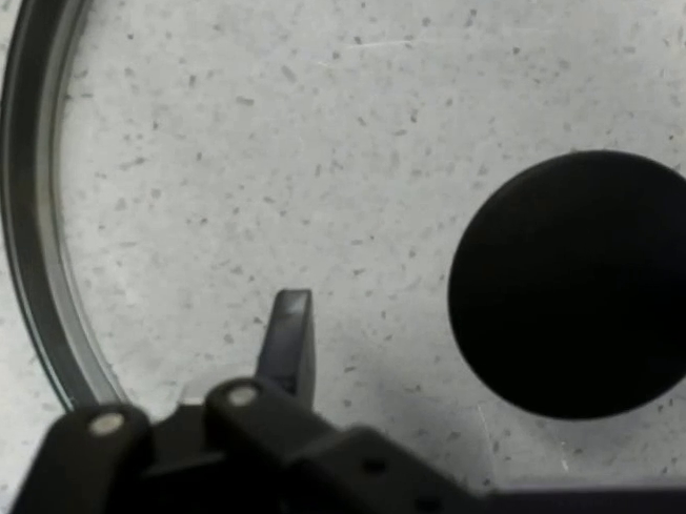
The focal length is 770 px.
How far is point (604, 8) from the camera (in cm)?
20.4
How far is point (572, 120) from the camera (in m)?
0.212
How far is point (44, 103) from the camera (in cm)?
19.8
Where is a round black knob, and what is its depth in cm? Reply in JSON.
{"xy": [590, 261], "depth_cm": 15.2}
